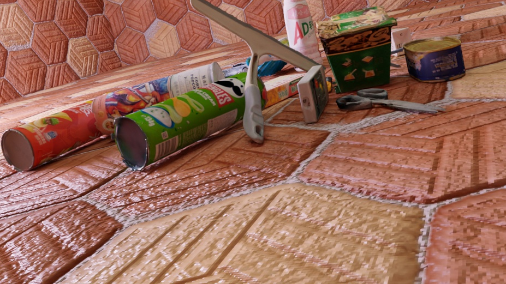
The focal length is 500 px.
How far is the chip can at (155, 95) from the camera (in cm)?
82.6
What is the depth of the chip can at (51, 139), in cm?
84.1
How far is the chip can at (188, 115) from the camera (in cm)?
68.6
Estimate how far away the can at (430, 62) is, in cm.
76.4
